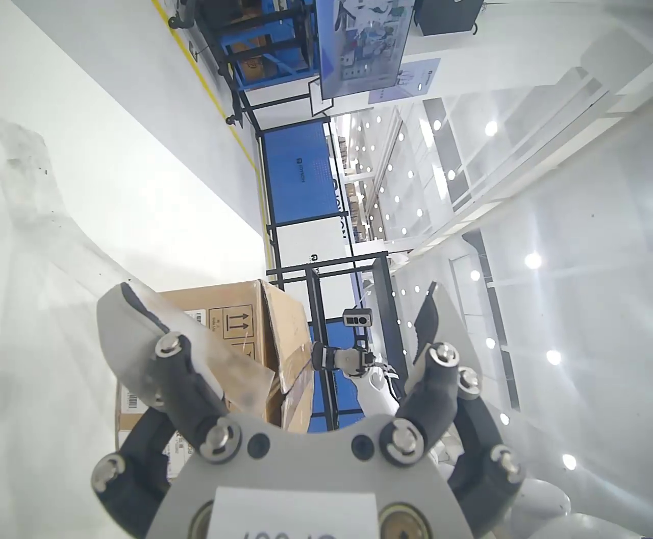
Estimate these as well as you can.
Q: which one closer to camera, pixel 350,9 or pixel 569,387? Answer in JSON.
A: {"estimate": "pixel 350,9"}
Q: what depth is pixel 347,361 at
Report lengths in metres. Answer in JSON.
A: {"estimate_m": 0.5}
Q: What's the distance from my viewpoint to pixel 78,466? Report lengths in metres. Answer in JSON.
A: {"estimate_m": 0.2}
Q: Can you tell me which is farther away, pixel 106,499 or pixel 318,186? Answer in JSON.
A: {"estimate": "pixel 318,186"}
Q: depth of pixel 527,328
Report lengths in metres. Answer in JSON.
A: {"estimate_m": 4.1}
